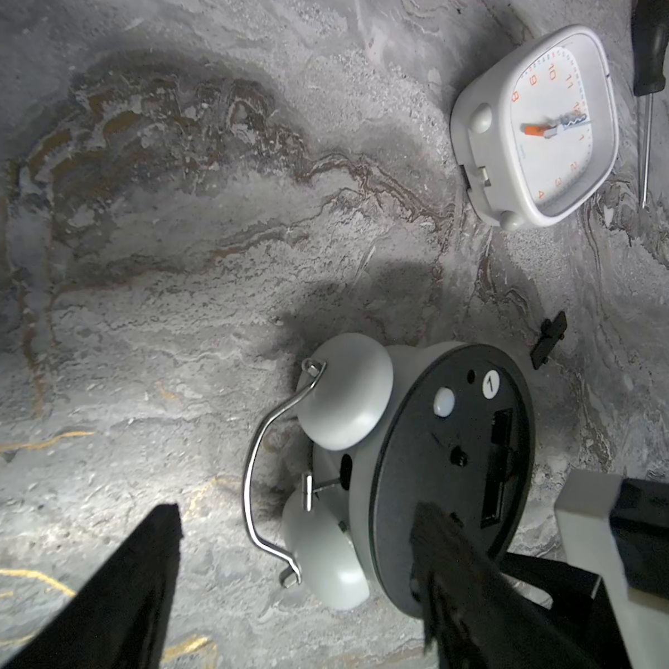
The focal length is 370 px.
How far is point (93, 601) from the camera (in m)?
0.064
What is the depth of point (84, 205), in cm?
13.2
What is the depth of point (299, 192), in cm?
17.7
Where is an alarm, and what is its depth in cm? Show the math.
Position in the image: (532, 126)
Edges: (457, 159), (615, 108)
Size in pixels = sqrt((615 - 457)^2 + (159 - 108)^2) = 166 px
Real size: about 10.1 cm
Depth = focal length * real size / size in pixels = 370 * 10.1 / 166 = 22.5 cm
